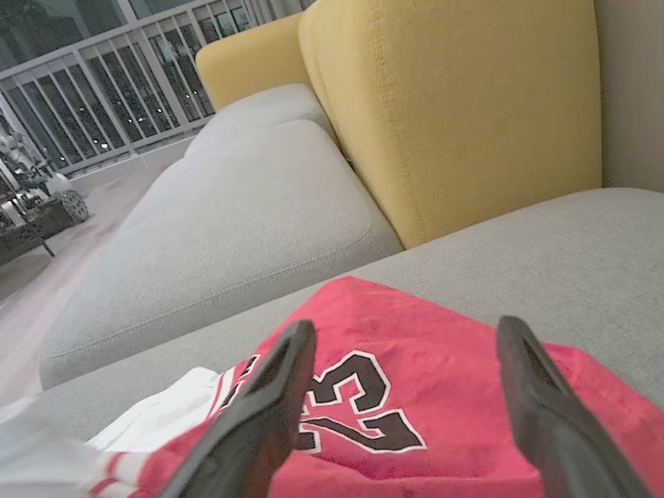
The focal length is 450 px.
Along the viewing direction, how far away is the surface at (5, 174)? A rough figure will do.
About 109 inches.
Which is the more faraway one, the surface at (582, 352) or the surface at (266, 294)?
The surface at (266, 294).
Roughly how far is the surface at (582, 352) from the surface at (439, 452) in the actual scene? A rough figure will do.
About 4 inches.
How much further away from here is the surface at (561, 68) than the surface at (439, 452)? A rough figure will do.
About 13 inches.
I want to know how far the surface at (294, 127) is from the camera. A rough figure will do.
About 58 inches.
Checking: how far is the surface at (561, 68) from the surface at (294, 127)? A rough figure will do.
About 40 inches.
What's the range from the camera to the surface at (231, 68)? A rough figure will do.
About 110 inches.
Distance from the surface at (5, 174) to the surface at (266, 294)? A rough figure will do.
About 109 inches.
